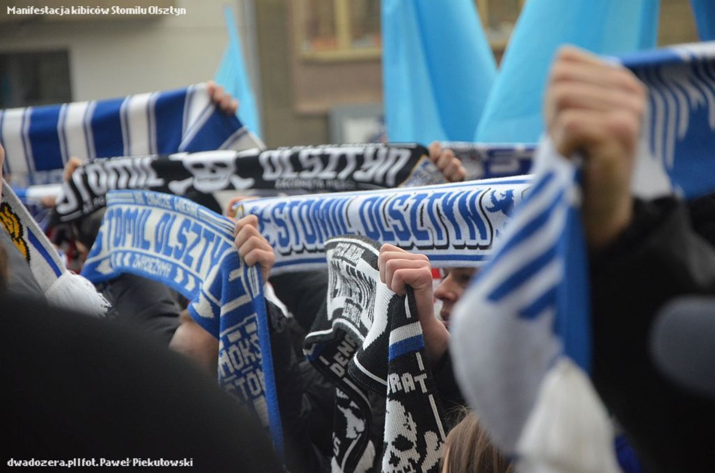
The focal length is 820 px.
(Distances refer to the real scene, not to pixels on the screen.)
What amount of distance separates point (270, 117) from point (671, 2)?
24.4 ft

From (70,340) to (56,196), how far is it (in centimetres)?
313

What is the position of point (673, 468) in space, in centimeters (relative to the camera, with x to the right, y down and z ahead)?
(31, 23, 80)

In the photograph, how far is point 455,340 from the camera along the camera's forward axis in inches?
32.4

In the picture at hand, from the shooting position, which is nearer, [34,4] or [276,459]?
[276,459]

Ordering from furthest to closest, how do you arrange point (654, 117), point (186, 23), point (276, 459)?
point (186, 23) > point (654, 117) > point (276, 459)

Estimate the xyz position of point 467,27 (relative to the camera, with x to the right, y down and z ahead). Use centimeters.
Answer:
(50, -96, 375)

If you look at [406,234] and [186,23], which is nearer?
[406,234]

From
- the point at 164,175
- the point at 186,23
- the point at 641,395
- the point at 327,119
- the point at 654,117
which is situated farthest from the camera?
the point at 327,119

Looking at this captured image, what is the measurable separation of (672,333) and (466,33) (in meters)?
3.27

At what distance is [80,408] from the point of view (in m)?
0.64

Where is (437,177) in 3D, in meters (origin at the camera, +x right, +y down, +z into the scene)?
(0.25, -0.18, 2.56)

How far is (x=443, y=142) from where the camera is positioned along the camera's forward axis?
3748 mm

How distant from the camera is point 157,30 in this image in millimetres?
13367

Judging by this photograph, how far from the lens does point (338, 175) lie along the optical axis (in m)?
2.67

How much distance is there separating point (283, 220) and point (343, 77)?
1408 centimetres

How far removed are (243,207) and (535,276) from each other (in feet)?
5.36

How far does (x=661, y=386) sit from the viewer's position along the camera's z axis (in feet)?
2.55

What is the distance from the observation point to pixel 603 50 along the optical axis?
3.08 meters

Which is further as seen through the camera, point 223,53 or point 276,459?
point 223,53

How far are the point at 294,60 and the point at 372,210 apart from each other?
14.1 m

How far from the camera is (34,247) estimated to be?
6.48 ft

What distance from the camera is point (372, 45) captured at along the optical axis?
16.1 metres
